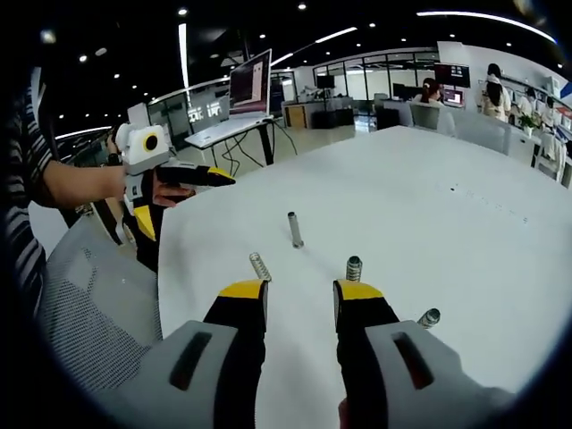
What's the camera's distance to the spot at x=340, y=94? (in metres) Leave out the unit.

4.838

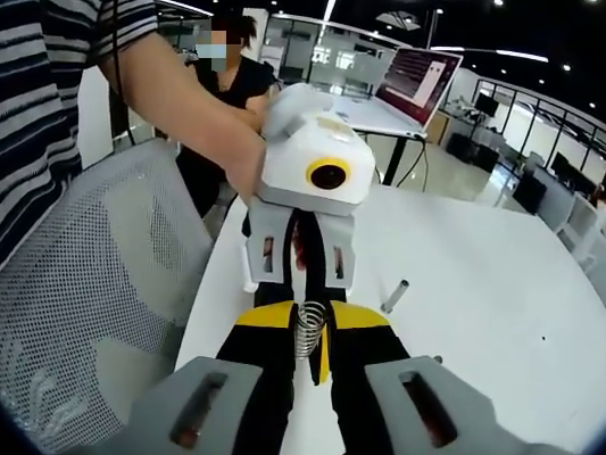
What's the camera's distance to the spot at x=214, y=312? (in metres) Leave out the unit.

0.266

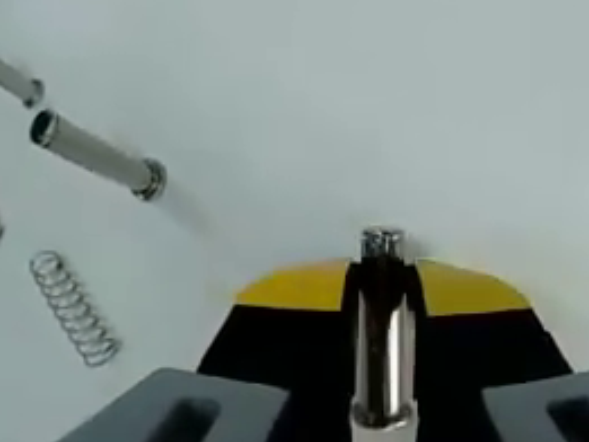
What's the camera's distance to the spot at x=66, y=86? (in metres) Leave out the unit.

0.230

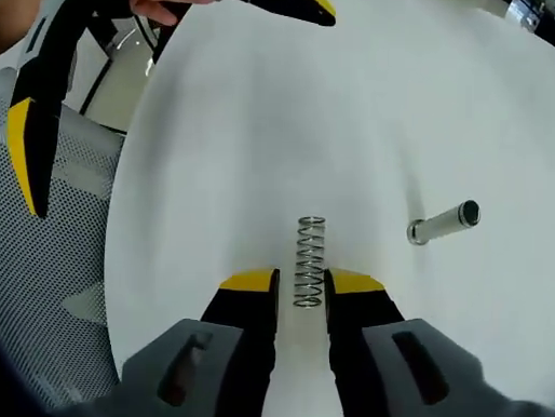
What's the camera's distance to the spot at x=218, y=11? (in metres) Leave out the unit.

0.240

